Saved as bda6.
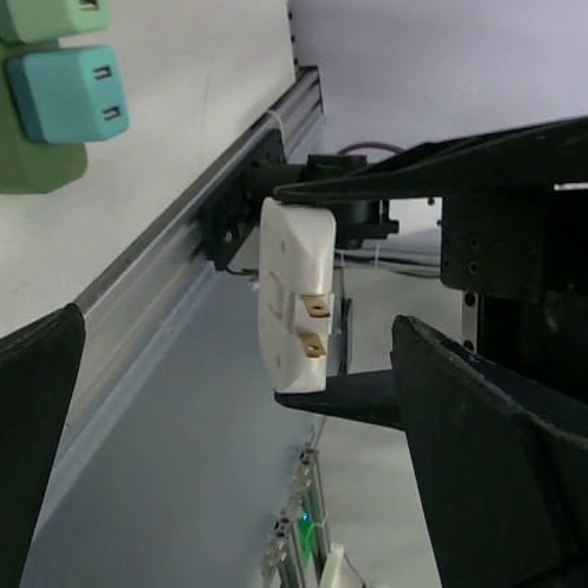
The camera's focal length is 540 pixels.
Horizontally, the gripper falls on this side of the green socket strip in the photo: right
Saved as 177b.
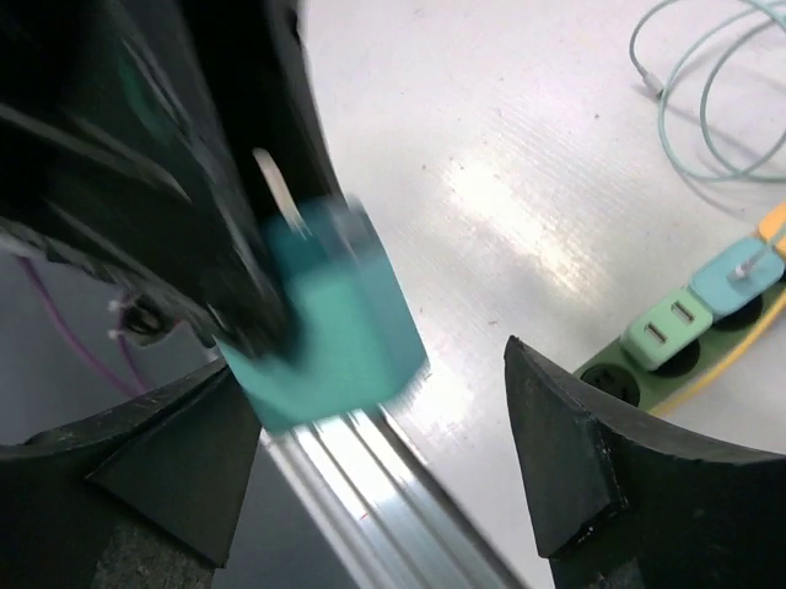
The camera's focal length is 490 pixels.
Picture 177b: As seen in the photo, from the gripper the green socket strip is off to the right.
